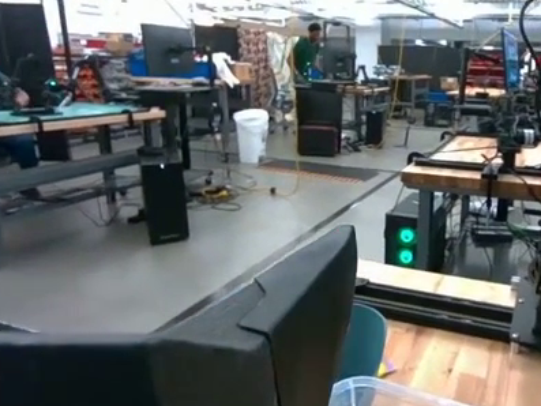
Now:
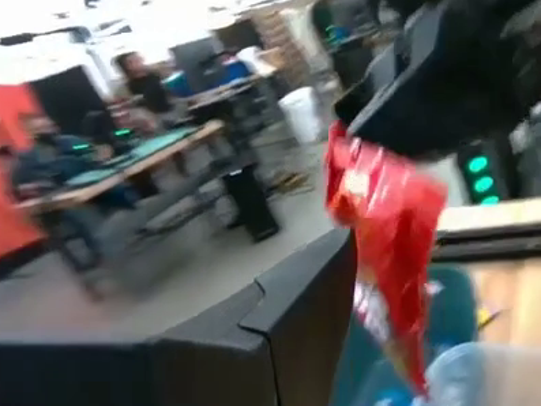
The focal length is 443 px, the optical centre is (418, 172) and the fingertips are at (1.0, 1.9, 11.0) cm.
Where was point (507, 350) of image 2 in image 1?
[403, 389]
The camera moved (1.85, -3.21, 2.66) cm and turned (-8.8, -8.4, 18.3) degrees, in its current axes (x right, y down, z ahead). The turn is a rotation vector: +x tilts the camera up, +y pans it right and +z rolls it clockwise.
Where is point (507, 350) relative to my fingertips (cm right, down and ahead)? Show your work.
Match in image 1: (403, 389)
Lens distortion: small
With the camera's turn undone = (403, 389) rotated by (8.8, 8.4, -18.3) degrees = (522, 298)
Parallax in y = 298 − 350 = -52 px
Pixels from centre = 298 − 172 = 126 px
Depth = (focal length × move down − pixels from centre × move ahead) ÷ parallax = (443 × (-3.21) − 126 × 2.66) ÷ (-52) = (-1422.03 − 335.16) ÷ (-52) = -1757.19 ÷ (-52) = 33.8 cm
Right of the camera ≈ 6.9 cm
Down from the camera ≈ 13.7 cm
Offset = (right, down, depth) − fingertips = (6.9, 13.7, 33.8) − (1.0, 1.9, 11.0) = (5.9, 11.8, 22.8) cm
Would the fingertips close on that exact spot? no
